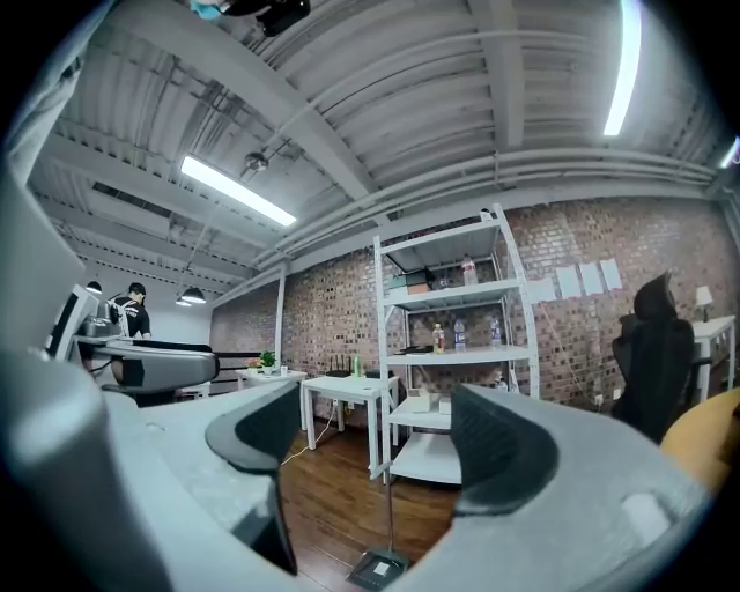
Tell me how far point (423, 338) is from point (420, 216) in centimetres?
144.2

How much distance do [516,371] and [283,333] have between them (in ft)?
10.49

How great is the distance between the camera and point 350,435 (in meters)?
1.74

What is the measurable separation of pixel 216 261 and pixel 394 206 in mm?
4024

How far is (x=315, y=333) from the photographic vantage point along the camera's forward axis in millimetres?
2429

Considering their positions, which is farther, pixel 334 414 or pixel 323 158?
pixel 334 414

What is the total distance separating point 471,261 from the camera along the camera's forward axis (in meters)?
1.25

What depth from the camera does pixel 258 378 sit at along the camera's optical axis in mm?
1601

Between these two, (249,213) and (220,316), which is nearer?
(249,213)

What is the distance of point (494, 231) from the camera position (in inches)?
42.87

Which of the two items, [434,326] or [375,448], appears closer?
[375,448]

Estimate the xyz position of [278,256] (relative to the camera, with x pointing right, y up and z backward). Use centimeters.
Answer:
(-159.0, 74.8, -271.1)

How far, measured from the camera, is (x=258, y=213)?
2189 mm

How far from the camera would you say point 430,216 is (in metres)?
1.92

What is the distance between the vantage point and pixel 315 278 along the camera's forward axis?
2.65 meters

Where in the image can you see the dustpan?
(379, 568)

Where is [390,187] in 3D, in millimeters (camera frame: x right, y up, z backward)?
(187, 1133, -1579)

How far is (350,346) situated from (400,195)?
1.92 metres
